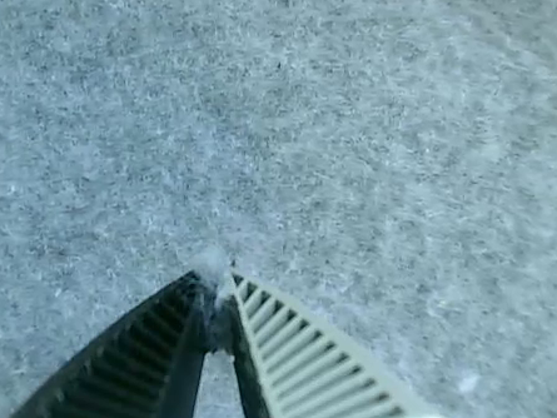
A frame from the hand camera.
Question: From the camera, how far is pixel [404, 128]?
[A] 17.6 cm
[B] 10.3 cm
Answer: [A]

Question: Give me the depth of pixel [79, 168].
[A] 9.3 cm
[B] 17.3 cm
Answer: [B]

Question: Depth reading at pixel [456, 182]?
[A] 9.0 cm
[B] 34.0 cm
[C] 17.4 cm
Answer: [C]

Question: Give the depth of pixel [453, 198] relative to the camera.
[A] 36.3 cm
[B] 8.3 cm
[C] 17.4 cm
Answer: [C]

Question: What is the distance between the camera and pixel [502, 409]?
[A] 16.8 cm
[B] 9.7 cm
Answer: [A]

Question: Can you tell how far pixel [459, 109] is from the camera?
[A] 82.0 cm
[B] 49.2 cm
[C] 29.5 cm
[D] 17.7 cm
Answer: [D]

